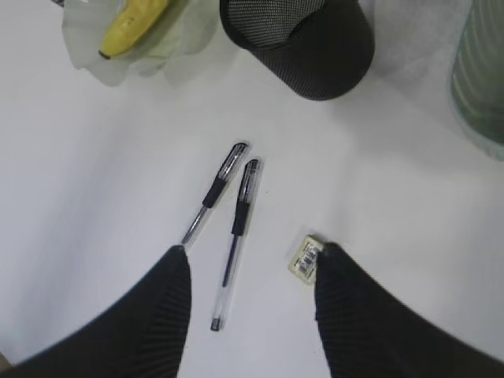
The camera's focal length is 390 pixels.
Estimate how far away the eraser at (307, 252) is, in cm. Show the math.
True size ≈ 3.5 cm
Opposite edges: (300, 278), (312, 235)
Apparent size = √((312 − 300)² + (278 − 235)²) = 45 px
Distance from the camera = focal length × true size / apparent size = 390 × 3.5 / 45 = 30.3 cm
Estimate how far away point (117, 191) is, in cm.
43.9
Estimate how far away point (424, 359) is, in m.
0.06
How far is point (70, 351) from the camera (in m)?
0.07
